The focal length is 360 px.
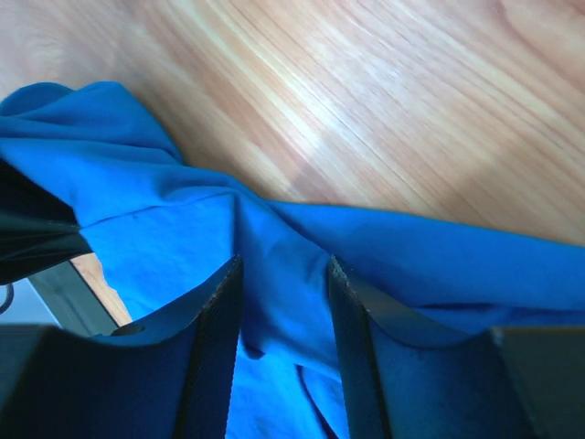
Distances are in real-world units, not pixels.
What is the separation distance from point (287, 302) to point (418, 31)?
11.1 cm

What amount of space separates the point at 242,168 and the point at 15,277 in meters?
0.158

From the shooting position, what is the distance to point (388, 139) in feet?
0.427

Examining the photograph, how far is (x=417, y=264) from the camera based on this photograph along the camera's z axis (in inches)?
5.17

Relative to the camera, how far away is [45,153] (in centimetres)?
15.8

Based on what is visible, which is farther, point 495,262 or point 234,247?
point 234,247

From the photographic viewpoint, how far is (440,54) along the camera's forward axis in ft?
0.367

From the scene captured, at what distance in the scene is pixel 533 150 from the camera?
0.106 metres

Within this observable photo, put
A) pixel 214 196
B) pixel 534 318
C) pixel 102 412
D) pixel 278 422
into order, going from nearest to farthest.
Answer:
pixel 102 412, pixel 534 318, pixel 214 196, pixel 278 422

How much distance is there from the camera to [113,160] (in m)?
0.157

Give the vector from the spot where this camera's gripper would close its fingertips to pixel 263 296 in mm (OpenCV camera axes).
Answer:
(-10, 14, 5)

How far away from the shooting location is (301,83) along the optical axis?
143 mm

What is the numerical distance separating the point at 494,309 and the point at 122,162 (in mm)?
160

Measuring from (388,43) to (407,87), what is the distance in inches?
0.63

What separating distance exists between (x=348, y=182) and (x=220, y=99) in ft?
0.245

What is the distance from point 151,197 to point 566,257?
15.3 cm

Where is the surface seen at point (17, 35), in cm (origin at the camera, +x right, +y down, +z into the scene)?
(-19.8, -13.4, 25.6)

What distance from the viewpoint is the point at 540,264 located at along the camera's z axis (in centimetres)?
11.1

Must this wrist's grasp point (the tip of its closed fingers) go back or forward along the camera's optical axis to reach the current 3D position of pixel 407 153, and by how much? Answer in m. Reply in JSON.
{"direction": "back", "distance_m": 0.021}

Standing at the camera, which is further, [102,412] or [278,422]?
[278,422]

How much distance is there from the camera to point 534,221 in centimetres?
11.3

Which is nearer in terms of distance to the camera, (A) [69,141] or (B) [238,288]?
(B) [238,288]

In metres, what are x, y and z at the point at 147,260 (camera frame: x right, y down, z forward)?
(-0.068, 0.020, 0.170)

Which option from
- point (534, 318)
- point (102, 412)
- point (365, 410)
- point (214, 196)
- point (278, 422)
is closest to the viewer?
point (102, 412)

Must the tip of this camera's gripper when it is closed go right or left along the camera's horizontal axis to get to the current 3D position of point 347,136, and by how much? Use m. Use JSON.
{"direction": "right", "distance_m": 0.024}

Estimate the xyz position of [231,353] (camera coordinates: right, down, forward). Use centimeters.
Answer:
(-1.8, 4.3, 11.1)

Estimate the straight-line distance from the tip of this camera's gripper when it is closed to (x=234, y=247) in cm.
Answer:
2.4
